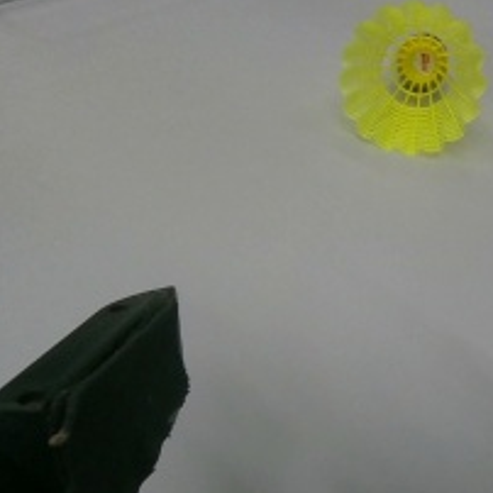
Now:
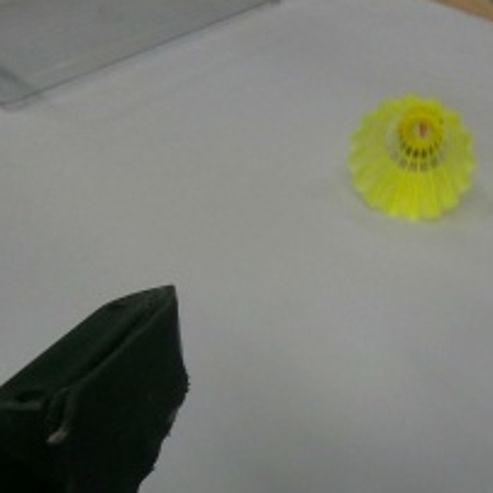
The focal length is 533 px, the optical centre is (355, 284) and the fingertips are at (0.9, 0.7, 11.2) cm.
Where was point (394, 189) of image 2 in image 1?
[390, 122]
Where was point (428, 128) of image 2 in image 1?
[430, 59]
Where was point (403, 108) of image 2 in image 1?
[404, 27]
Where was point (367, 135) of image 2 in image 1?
[362, 54]
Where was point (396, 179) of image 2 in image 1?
[393, 112]
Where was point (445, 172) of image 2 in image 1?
[448, 105]
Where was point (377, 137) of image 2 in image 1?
[373, 60]
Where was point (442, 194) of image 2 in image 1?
[445, 130]
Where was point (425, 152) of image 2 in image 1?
[427, 87]
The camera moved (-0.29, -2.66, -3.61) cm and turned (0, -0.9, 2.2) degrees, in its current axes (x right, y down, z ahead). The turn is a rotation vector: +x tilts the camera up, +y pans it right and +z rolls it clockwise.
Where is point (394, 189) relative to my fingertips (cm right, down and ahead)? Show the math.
Match in image 1: (390, 122)
Lens distortion: small
With the camera's turn undone = (390, 122) rotated by (0, 0.9, -2.2) degrees = (392, 120)
Disparity in y = 120 - 189 = -69 px
Pixels from centre = 120 - 284 = -164 px
Depth = (focal length · move down - pixels from centre · move ahead) / disparity = (533 · (-2.66) - (-164) · (-3.61)) / (-69) = (-1417.78 - 592.04) / (-69) = -2009.82 / (-69) = 29.1 cm
Right of the camera = (x - centre x) · depth / focal length = (394 - 355) · 29.1 / 533 = 2.1 cm
Down from the camera = (y - centre y) · depth / focal length = (189 - 284) · 29.1 / 533 = -5.2 cm
Offset = (right, down, depth) - fingertips = (2.1, -5.2, 29.1) - (0.9, 0.7, 11.2) = (1.2, -5.9, 17.9) cm
Would closing now pinch that exact spot? no
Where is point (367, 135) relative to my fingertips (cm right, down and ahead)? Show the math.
Match in image 1: (362, 54)
Lens distortion: small
With the camera's turn undone = (362, 54) rotated by (0, 0.9, -2.2) degrees = (362, 54)
Disparity in y = 54 - 135 = -81 px
Pixels from centre = 54 - 284 = -230 px
Depth = (focal length · move down - pixels from centre · move ahead) / disparity = (533 · (-2.66) - (-230) · (-3.61)) / (-81) = (-1417.78 - 830.3) / (-81) = -2248.08 / (-81) = 27.8 cm
Right of the camera = (x - centre x) · depth / focal length = (367 - 355) · 27.8 / 533 = 0.6 cm
Down from the camera = (y - centre y) · depth / focal length = (135 - 284) · 27.8 / 533 = -7.8 cm
Offset = (right, down, depth) - fingertips = (0.6, -7.8, 27.8) - (0.9, 0.7, 11.2) = (-0.3, -8.5, 16.6) cm
Would closing now pinch that exact spot? no
